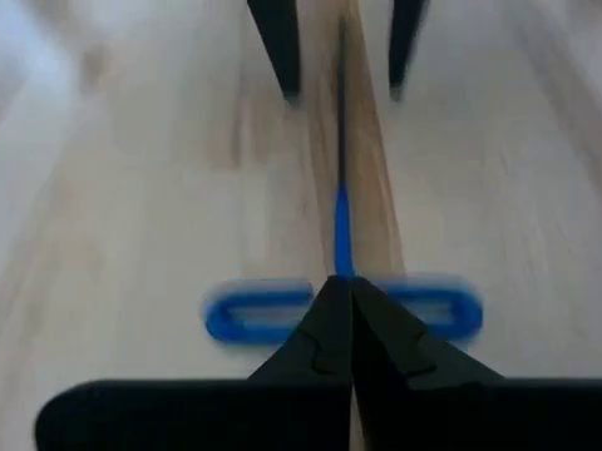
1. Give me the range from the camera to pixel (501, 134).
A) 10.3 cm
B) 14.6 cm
B)
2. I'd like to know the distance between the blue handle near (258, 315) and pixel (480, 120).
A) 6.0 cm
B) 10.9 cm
B)
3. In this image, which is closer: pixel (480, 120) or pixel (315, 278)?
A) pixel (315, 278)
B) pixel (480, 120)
A)
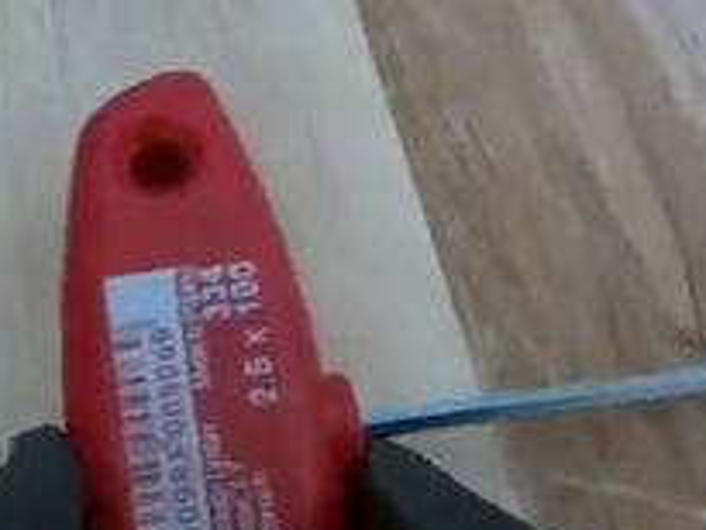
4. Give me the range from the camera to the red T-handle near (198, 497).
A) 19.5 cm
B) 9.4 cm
B)
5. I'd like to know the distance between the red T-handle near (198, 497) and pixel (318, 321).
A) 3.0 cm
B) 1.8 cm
A)
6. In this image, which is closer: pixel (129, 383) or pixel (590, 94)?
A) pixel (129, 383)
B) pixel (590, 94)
A)
